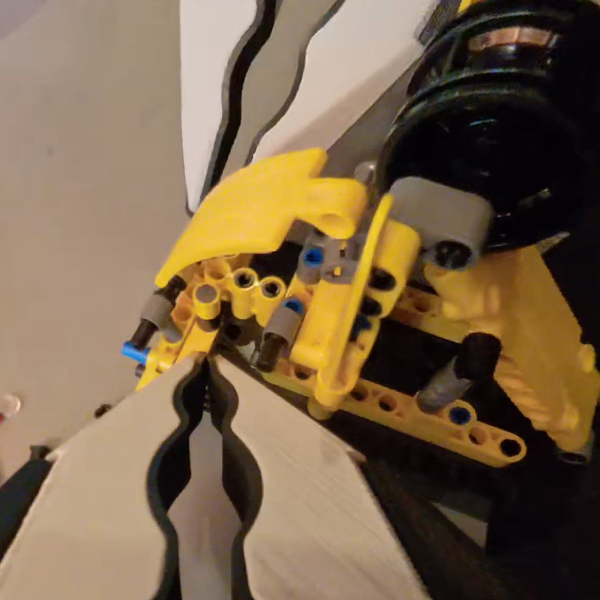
The extra depth of point [95, 331] over point [250, 305] is 6.4 cm.
Between point [515, 483] and point [104, 281], the one that lies farther from the camera is point [104, 281].
From where the picture was taken, point [579, 403] is about 14.3 cm away.
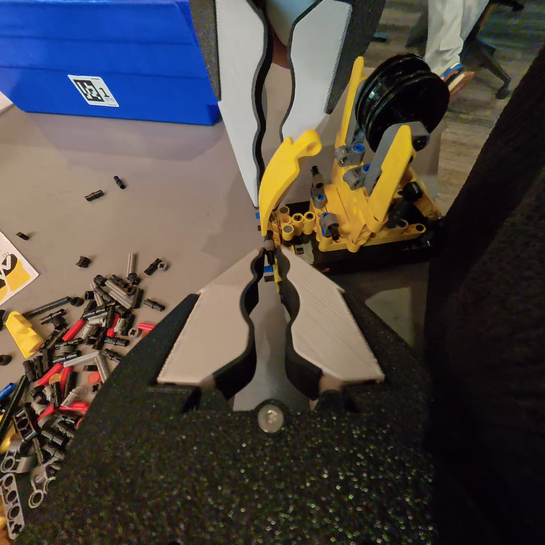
The extra depth of point [147, 90] over point [222, 356] is 17.5 cm.
Between point [398, 121] and point [174, 248], the one that lies farther from the camera is point [174, 248].
From where the picture was taken, point [70, 513] is about 3.9 cm away.
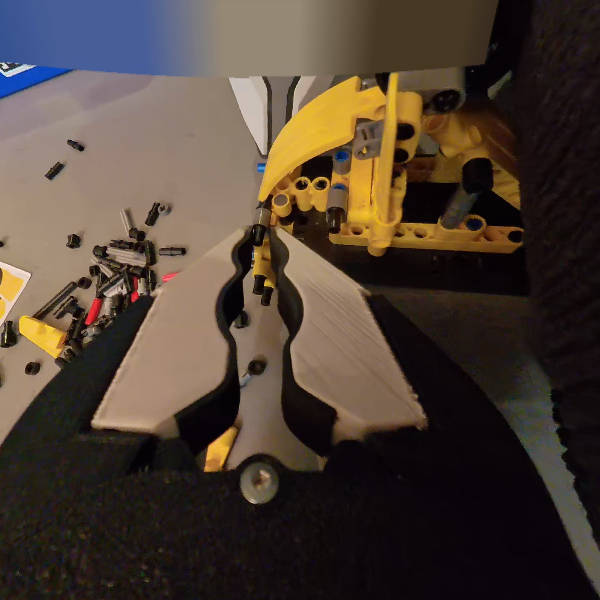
The extra depth of point [451, 249] over point [474, 119] is 4.3 cm.
Between point [180, 432] and point [517, 375], the one that lies farther from the camera is point [517, 375].
From where the picture was taken, point [433, 188] is about 13.3 cm away.
